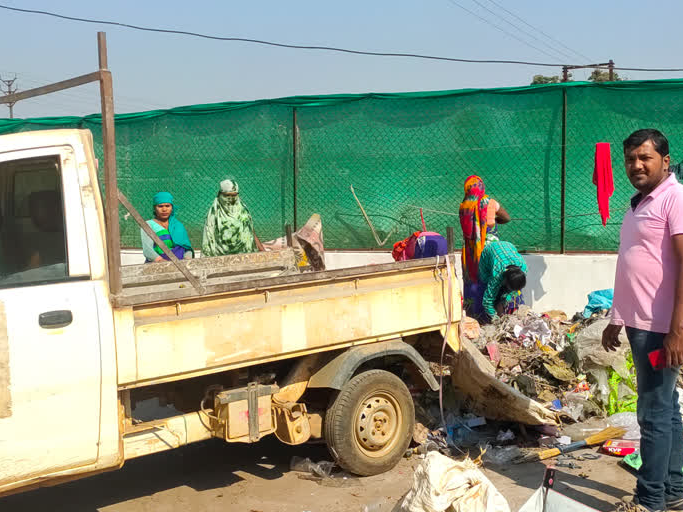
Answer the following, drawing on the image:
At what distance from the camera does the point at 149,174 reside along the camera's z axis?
11589 mm

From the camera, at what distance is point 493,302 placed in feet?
27.6

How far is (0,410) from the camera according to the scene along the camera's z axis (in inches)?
140

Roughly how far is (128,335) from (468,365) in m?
2.54

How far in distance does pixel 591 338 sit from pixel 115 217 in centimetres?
433

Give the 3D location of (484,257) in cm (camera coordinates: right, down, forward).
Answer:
(153, 2, 850)

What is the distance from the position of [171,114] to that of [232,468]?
7.11 metres

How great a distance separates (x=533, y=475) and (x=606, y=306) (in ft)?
11.1

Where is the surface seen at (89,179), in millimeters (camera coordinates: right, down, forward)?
(-1267, -385, 4006)

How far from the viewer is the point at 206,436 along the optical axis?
454cm

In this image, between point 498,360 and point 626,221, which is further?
point 498,360

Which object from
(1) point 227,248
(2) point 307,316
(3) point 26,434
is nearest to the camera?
(3) point 26,434

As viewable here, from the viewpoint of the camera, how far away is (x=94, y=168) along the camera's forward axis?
161 inches

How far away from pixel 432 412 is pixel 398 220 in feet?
14.2

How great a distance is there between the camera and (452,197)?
9812 millimetres

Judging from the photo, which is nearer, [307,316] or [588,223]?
[307,316]

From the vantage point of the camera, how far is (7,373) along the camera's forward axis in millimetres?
3565

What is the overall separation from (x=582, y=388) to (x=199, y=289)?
3564mm

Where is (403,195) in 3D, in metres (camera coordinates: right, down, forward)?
(0.79, -0.77, 10.09)

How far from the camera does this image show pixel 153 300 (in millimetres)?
4043

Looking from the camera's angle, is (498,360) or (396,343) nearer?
(396,343)

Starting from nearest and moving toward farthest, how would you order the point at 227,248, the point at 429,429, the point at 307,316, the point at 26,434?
the point at 26,434
the point at 307,316
the point at 429,429
the point at 227,248

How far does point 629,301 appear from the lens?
4.10 metres
